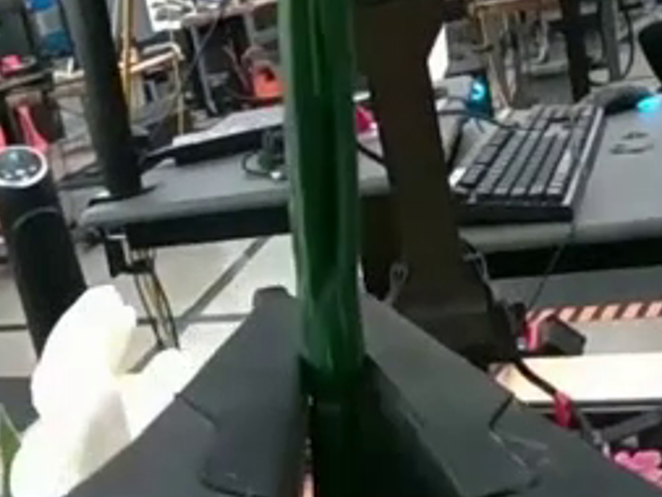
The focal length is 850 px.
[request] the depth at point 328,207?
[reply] Around 8.5 cm.
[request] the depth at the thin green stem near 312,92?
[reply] Around 8.1 cm.
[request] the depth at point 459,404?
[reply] Around 7.6 cm.
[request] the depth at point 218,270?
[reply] Around 370.9 cm.
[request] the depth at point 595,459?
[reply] Around 6.8 cm.
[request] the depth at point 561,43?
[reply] Around 367.8 cm.
